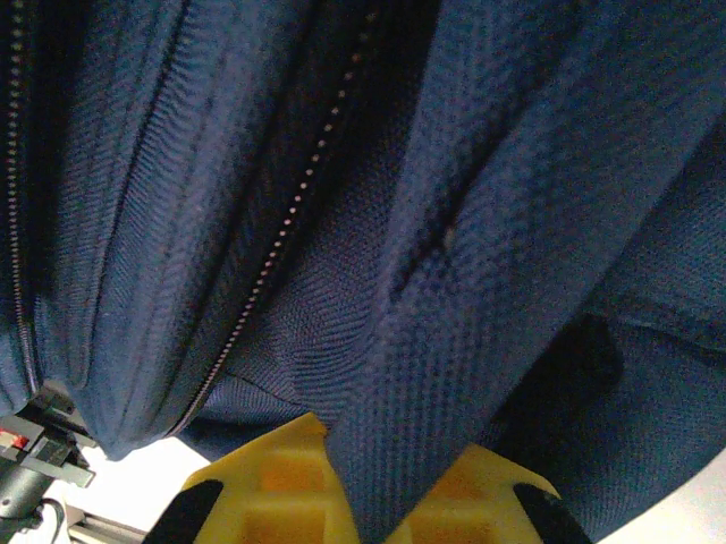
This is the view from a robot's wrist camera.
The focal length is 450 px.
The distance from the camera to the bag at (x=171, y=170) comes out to 2.6 inches.
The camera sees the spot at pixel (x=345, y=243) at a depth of 2.7 inches.
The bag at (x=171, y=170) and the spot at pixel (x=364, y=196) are 1.1 inches apart.
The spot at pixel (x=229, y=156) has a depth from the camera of 2.4 inches.
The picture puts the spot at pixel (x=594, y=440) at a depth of 3.3 inches.
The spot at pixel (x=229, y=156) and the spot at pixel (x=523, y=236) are 1.6 inches apart.
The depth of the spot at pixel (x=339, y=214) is 2.7 inches.
